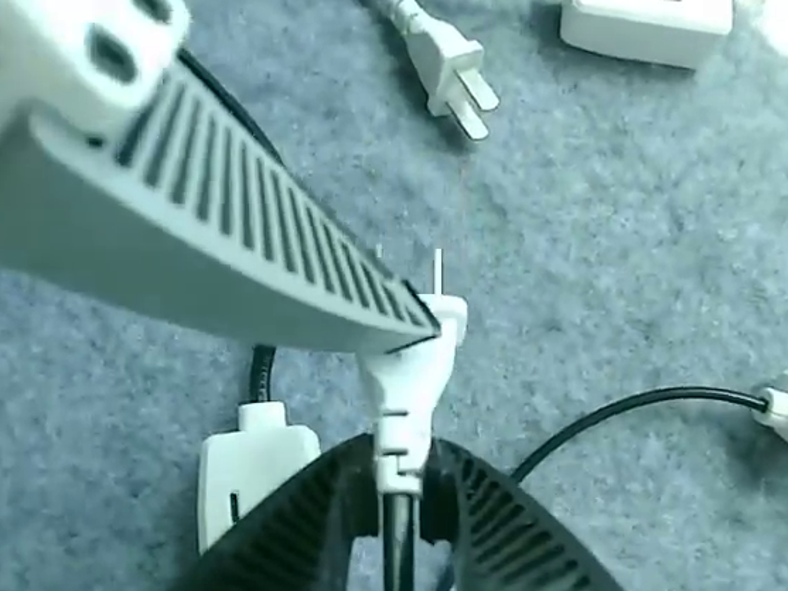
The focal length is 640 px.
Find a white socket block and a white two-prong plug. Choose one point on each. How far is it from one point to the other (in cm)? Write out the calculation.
White socket block: pixel (655, 31), depth ≈ 19.6 cm
White two-prong plug: pixel (449, 60), depth ≈ 17.9 cm
Difference across the image ≈ 6.5 cm
Depth difference = 19.6 − 17.9 = 1.7 cm
Total distance = √(difference across the image² + depth difference²) = √(6.5² + 1.7²) = 6.7 cm
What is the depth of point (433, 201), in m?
0.19
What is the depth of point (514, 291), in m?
0.19
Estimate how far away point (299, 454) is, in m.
0.16
